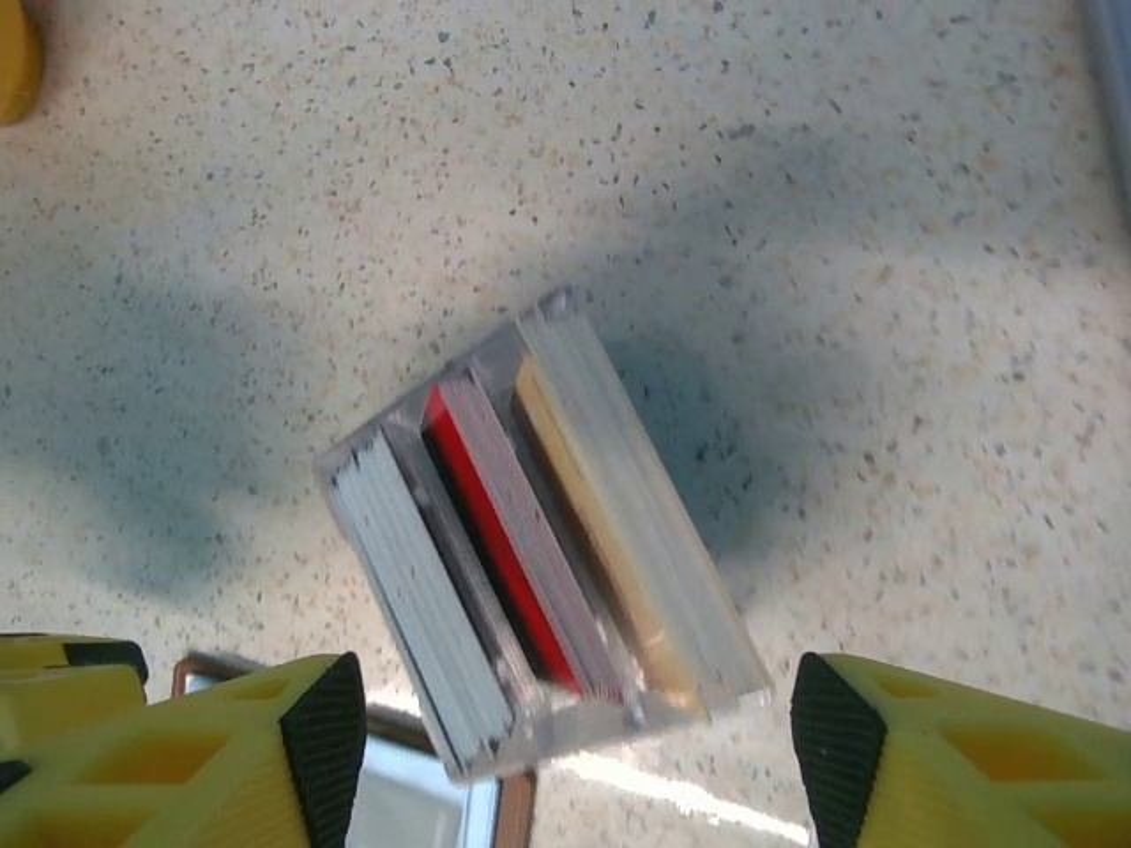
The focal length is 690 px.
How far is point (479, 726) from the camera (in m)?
0.18
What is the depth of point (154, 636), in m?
0.29
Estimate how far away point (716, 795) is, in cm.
21.7
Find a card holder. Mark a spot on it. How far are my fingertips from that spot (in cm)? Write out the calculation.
Where the fingertips would meet: at (578, 688), depth ≈ 9.3 cm
Card holder: at (555, 548), depth ≈ 16.3 cm
Forward = object depth - fingertip depth = 16.3 - 9.3 = 7.0 cm
Right of the fingertips ≈ -0.4 cm
Down from the fingertips ≈ -0.7 cm
Total distance = √(forward² + right² + down²) = √(7.0² + (-0.4)² + (-0.7)²) = 7.0 cm
